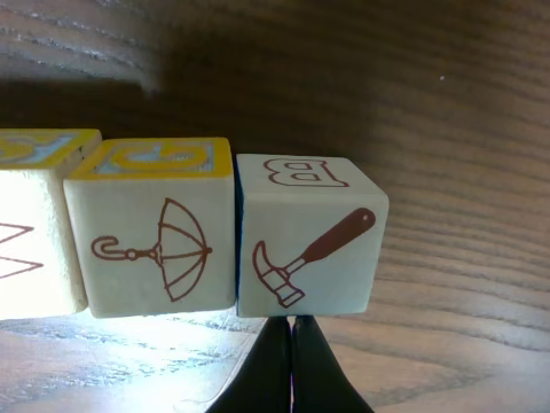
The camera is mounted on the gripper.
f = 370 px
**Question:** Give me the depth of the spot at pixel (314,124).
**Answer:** 3.9 inches

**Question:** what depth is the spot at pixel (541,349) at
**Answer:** 5.9 inches

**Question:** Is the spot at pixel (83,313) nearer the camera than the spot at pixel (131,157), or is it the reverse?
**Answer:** The spot at pixel (131,157)

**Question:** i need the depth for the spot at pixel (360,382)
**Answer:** 5.5 inches

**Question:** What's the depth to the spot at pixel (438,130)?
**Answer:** 4.1 inches

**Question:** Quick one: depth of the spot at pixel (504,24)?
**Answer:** 3.7 inches

